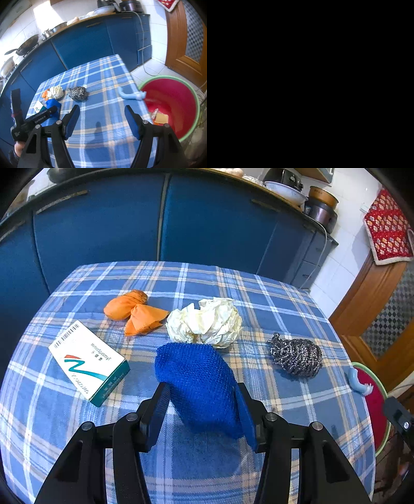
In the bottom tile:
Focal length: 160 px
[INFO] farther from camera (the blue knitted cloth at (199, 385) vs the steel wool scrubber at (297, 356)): the steel wool scrubber
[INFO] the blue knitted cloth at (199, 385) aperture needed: 2.0 inches
